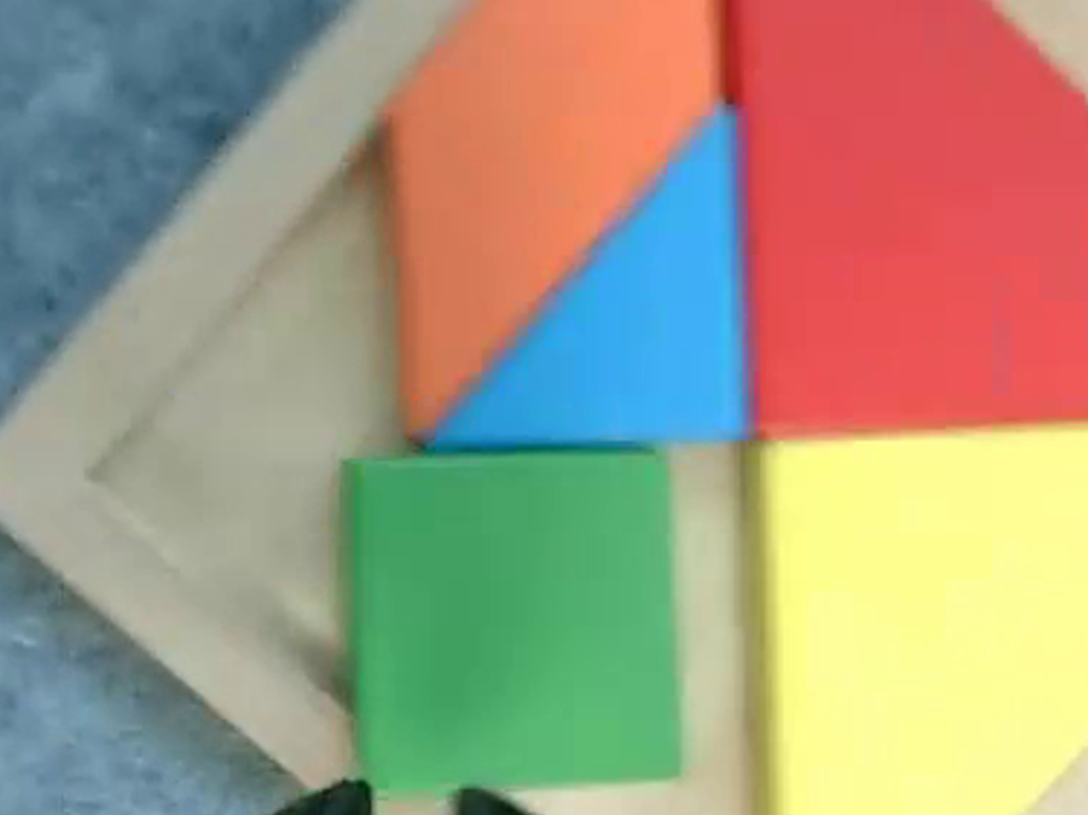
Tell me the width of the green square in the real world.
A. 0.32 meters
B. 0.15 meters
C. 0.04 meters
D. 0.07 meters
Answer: C
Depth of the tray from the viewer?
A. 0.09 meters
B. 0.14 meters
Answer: B
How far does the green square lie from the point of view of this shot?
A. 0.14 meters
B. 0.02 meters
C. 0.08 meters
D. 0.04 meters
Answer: A
